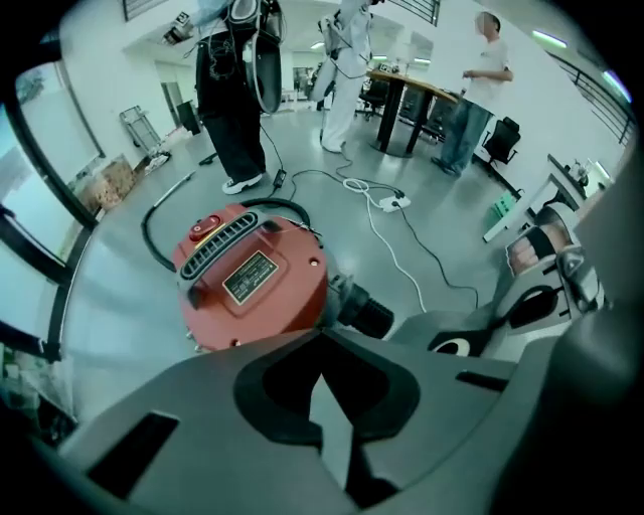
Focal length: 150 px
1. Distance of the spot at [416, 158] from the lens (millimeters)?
1389 mm
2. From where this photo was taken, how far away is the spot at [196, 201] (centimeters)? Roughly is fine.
88 cm
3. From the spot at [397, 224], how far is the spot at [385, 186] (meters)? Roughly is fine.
0.39 m
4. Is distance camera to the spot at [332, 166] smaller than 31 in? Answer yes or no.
no
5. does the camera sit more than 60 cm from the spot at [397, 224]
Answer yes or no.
yes
